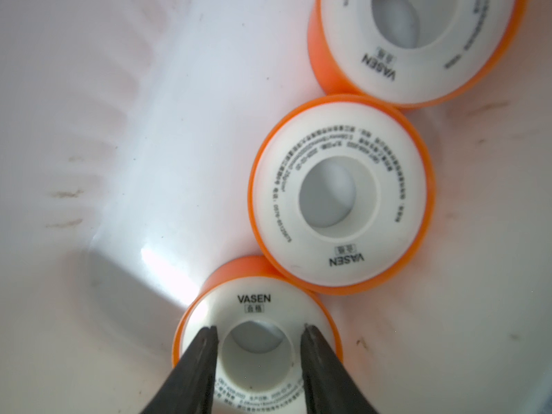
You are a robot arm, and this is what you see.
**Is the point at (116, 286) or the box near (41, 143) the nearer one?**
box near (41, 143)

**What is the depth value of the frame-bottom spool near (256, 286) in mm? Just the number.**
95

**What distance is the point at (237, 95) from the camera at in mm? Just the number.**
109

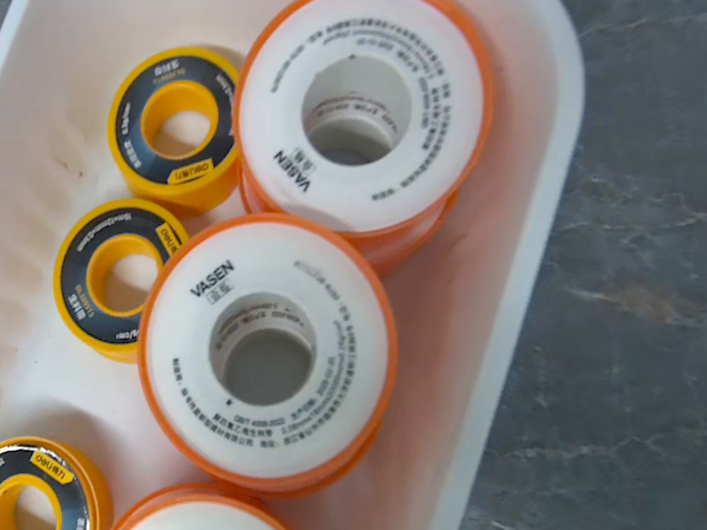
**Is the point at (319, 370) or the point at (649, 71) the nearer one?**
point at (319, 370)

**What is the depth value of the point at (123, 116) in mm? Just the number.**
208

**What distance is the point at (186, 227) from the camera at in mm? Just the number.**
216

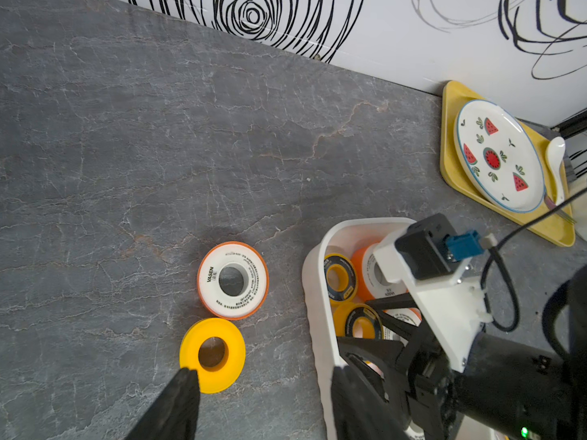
**Is the point at (195, 74) or the orange spool near (232, 278) the nearer one?**
orange spool near (232, 278)

**What is the depth value of the yellow spool near (213, 354) in mm? Just the number.**
251

**What distance is the point at (495, 193) from the camera at in mm? Just the number.**
495

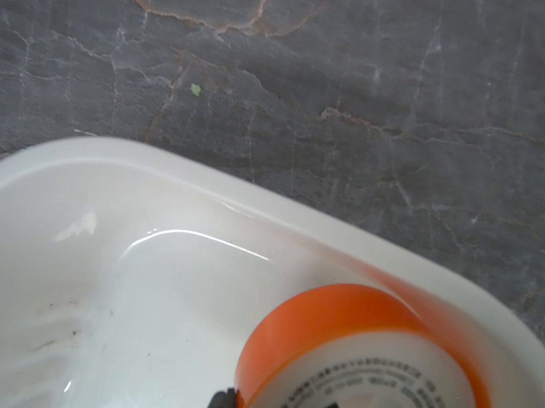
**Is the point at (496, 55) or the storage box near (122, 158) the nearer one?**
storage box near (122, 158)

**What is the depth value of the point at (487, 107) in mm? Just the number.**
134

**What distance is the point at (135, 330) from the camera at in mm? Just the number.**
129

